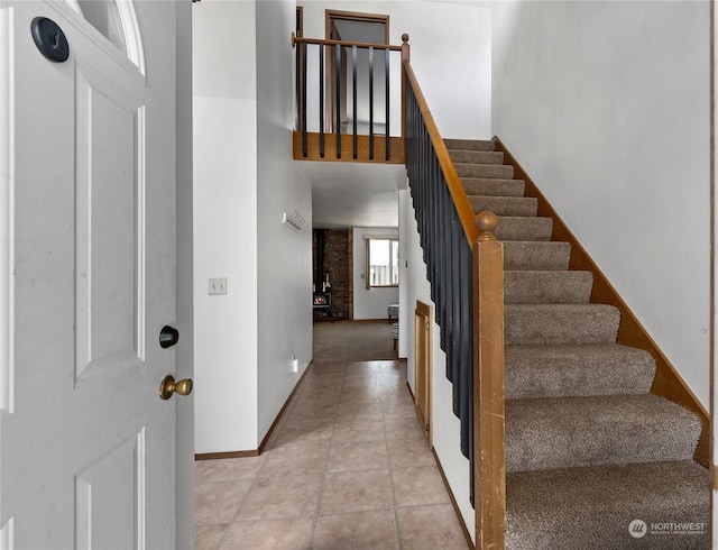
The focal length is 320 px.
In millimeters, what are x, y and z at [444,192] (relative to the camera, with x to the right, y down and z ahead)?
(391, -375, 1465)

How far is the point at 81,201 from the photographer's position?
58 cm

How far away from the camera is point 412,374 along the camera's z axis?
2.99 metres

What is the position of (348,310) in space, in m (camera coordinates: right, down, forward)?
(-0.28, 0.91, 8.33)

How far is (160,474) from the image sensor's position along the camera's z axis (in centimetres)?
78

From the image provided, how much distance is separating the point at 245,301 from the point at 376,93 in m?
5.14

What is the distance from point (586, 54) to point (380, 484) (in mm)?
2936

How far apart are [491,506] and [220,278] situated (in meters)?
1.81

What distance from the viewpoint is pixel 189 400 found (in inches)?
39.7

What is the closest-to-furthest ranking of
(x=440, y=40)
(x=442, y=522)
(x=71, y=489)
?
(x=71, y=489), (x=442, y=522), (x=440, y=40)

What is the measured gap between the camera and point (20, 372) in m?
0.46

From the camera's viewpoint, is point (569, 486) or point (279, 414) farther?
point (279, 414)

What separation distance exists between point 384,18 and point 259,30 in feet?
9.73

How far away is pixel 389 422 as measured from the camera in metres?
2.51

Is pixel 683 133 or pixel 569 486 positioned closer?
pixel 569 486

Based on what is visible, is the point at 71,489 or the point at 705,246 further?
the point at 705,246

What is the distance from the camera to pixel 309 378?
3.57 meters

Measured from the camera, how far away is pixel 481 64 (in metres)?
4.38

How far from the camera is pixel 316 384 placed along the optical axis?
3.39 metres

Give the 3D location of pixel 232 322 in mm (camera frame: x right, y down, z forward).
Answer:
(-807, 305, 2059)

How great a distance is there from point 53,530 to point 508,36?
14.1 ft

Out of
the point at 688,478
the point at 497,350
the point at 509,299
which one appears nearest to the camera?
the point at 497,350

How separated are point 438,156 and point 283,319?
5.97 ft
